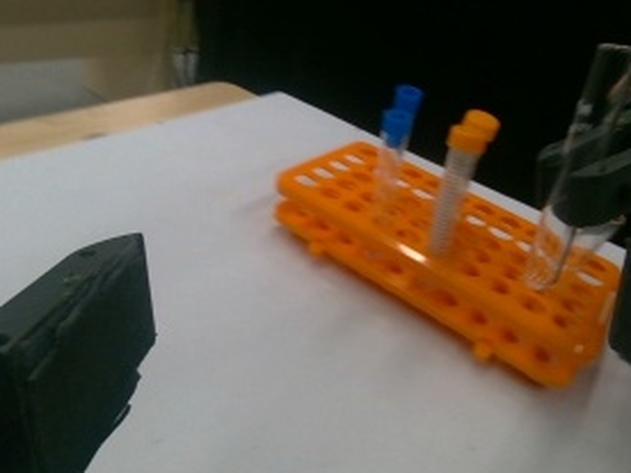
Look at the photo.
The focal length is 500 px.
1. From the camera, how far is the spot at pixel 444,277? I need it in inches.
12.3 in, roughly.
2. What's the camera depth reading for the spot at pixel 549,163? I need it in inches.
Estimated at 7.6 in.
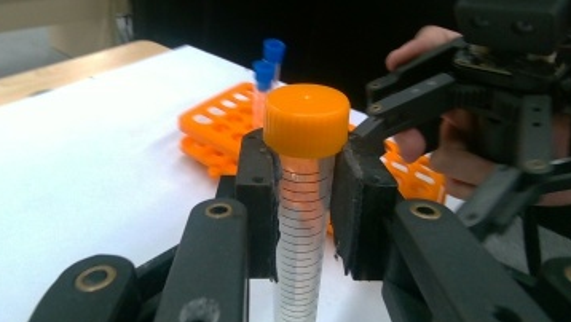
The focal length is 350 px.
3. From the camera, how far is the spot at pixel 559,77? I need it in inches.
6.4 in, roughly.
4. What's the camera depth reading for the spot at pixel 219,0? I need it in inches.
Estimated at 49.6 in.
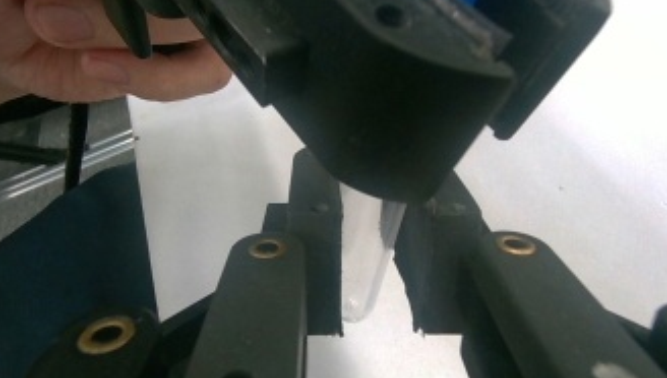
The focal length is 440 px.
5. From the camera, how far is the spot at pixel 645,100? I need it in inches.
9.6 in, roughly.
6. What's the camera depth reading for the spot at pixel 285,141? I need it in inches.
Estimated at 10.8 in.
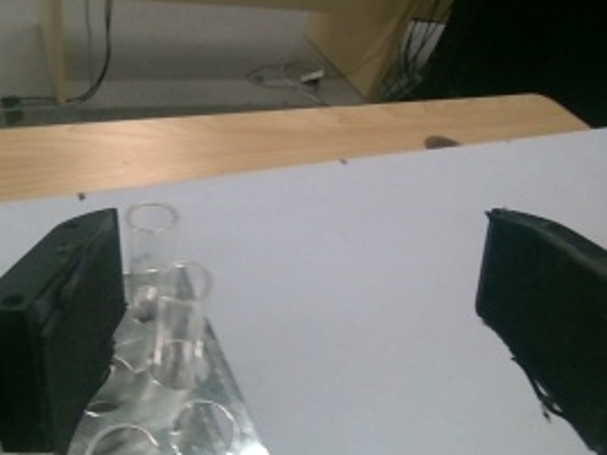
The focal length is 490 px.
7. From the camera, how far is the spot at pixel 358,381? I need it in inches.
10.1 in, roughly.
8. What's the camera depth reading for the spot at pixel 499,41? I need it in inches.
Estimated at 54.5 in.
